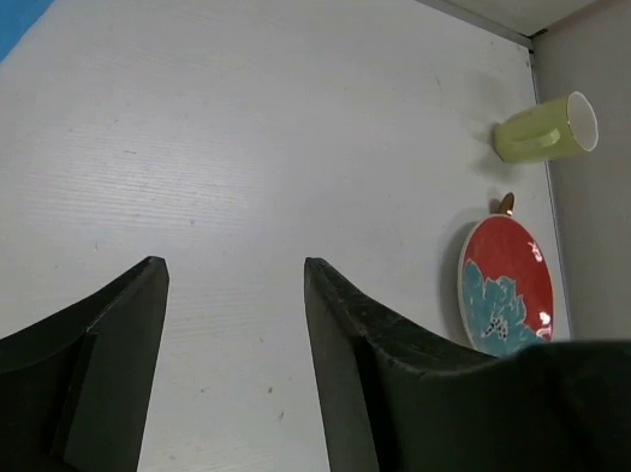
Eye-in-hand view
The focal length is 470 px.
### Would the cup near (x=558, y=129) go between two walls 3 cm apart?
no

### Give me the depth of the plate near (x=505, y=285). I need it in cm.
64.1 cm

### depth of the cup near (x=558, y=129)
I need it in cm.
60.9 cm

